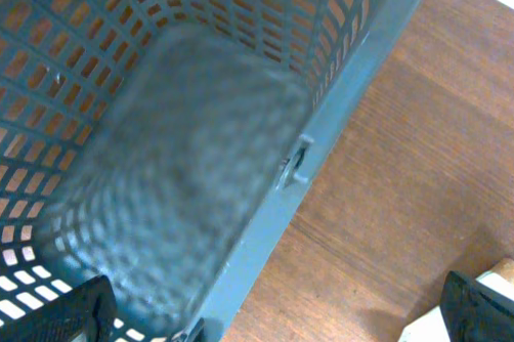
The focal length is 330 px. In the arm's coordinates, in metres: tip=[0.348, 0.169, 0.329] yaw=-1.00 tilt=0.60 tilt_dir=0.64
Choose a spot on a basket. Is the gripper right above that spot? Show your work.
Basket: at (153, 102)
Going straight down, the gripper lands at: (292, 239)
Offset right in the picture ~ -0.179 m
Offset up in the picture ~ 0.171 m
Picture right, in the arm's axes = (cos(yaw), sin(yaw)) = (cos(-1.00), sin(-1.00)) = (0.540, -0.841)
Picture up, in the arm's axes = (-sin(yaw), cos(yaw)) = (0.841, 0.540)
Move = offset right * picture right + offset up * picture up = -0.179 * (0.540, -0.841) + 0.171 * (0.841, 0.540) = (0.047, 0.243) m
New position = tip + move = (0.348, 0.169) + (0.047, 0.243) = (0.395, 0.412) m
Length of the move = sqrt(0.047**2 + 0.243**2) = 0.248 m
Lined up (within 0.02 m)? 0.248 >= 0.02, so no
